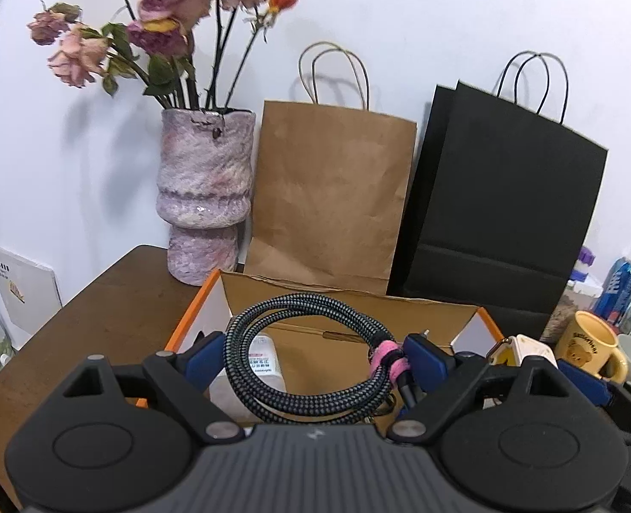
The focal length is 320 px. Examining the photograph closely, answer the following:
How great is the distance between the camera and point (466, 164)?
0.33 m

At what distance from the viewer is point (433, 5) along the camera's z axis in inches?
12.93

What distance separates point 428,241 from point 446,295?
0.271 feet

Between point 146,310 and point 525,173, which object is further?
point 146,310

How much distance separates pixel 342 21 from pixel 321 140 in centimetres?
18.8

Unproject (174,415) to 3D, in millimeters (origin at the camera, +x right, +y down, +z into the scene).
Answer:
(-36, 40, 67)

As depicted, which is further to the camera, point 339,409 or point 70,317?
point 70,317

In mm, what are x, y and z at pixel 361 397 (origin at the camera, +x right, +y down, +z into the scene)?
(20, 61, 128)

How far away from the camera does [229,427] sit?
0.06m

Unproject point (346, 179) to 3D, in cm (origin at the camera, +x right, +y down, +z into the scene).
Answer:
(4.0, -9.9, 39.7)

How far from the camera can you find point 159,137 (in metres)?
0.46

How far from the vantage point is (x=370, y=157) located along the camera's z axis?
0.39 metres

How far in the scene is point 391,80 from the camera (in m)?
0.39

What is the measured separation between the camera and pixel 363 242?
419 millimetres

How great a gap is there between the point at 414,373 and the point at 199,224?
325mm

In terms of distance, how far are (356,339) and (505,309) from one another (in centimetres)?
21.9

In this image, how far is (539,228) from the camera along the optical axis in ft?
1.11

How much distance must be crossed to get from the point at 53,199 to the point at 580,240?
3.257 ft

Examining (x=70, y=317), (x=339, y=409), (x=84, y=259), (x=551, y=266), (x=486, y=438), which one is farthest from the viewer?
(x=84, y=259)

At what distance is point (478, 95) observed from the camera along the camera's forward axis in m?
0.30

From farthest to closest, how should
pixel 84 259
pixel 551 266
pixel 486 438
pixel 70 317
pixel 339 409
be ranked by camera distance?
pixel 84 259
pixel 551 266
pixel 70 317
pixel 339 409
pixel 486 438

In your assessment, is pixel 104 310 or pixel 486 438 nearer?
pixel 486 438

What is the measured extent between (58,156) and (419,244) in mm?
713
